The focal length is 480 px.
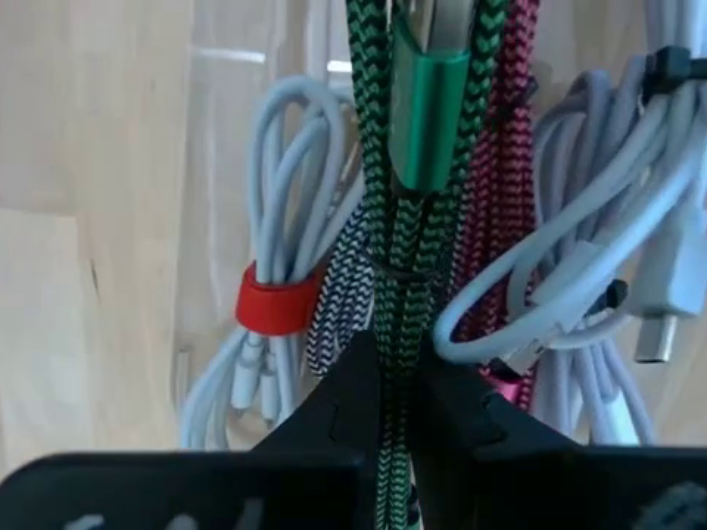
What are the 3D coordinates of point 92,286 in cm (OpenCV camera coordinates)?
(-8.9, 0.7, 16.2)

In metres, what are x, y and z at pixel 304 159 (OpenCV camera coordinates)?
(-0.013, -0.027, 0.122)

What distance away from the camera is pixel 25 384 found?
0.591ft

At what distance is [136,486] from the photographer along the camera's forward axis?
0.036m

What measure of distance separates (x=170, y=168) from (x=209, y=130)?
0.059ft

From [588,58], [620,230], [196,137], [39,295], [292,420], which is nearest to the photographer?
[292,420]

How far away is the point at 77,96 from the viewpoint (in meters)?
0.144

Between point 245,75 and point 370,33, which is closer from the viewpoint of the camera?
point 370,33

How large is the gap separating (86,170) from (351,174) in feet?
0.290

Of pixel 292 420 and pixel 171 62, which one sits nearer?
pixel 292 420

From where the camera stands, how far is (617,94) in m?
0.105

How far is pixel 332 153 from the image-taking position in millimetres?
118

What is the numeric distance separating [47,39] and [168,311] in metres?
0.090

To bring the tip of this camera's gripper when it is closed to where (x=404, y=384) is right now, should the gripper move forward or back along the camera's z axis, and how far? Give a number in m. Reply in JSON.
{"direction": "back", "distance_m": 0.020}

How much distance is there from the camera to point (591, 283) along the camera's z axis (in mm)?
92

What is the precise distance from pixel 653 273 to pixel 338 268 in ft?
0.225

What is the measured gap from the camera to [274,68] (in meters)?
0.131

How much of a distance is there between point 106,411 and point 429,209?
15.8 cm

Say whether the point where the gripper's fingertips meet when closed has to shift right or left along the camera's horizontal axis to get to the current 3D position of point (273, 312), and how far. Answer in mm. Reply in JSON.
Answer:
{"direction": "left", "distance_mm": 30}

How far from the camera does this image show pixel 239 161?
140mm

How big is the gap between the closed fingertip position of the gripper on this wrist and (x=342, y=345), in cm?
2.0

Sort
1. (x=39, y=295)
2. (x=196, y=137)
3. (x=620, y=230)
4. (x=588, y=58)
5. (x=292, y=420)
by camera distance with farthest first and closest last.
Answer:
(x=39, y=295) > (x=196, y=137) > (x=588, y=58) > (x=620, y=230) > (x=292, y=420)

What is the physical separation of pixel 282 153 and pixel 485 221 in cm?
5.5

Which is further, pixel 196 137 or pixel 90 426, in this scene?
pixel 90 426

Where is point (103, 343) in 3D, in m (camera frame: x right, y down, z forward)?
(-0.088, 0.028, 0.168)

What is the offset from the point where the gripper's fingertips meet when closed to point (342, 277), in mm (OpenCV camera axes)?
(-12, -16, 14)

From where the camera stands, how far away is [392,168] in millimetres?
74
